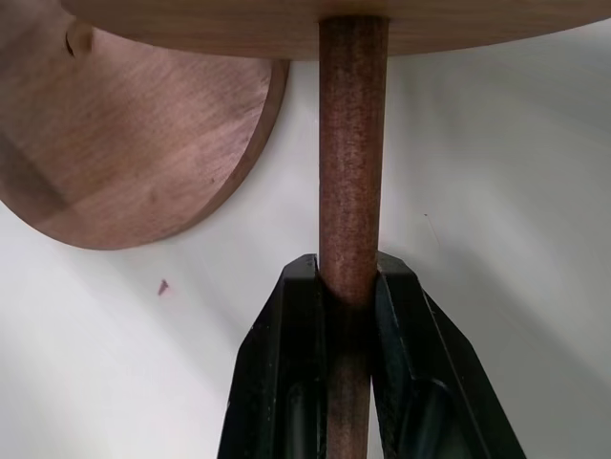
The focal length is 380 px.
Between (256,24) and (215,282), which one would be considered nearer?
(256,24)

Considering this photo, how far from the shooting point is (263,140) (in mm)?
122

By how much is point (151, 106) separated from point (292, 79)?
4.9 centimetres

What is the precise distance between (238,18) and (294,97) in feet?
0.192

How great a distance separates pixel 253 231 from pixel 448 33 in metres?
0.085

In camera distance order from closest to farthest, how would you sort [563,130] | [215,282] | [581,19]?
1. [581,19]
2. [563,130]
3. [215,282]

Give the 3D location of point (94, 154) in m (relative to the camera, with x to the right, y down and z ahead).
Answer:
(-0.076, -0.028, 0.136)

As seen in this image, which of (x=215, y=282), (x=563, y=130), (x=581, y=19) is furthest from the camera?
(x=215, y=282)

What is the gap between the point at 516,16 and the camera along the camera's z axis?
2.45 inches

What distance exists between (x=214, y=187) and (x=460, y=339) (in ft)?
0.288

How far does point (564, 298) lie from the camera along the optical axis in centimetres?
10.7

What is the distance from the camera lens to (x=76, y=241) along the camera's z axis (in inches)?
5.71

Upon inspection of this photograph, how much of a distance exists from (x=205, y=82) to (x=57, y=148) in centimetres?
6.7

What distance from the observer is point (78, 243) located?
0.145 meters

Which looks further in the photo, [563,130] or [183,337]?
[183,337]

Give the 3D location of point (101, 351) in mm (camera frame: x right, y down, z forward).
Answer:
(-88, 53, 164)

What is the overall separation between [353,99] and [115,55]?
9.9 cm

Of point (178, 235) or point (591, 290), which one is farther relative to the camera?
point (178, 235)

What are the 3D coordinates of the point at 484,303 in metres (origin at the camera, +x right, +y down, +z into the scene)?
(0.055, 0.022, 0.113)

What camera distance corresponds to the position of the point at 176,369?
15.4cm

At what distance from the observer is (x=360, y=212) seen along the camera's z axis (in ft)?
0.241

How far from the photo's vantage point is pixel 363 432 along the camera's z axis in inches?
3.42

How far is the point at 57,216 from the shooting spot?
14.6cm
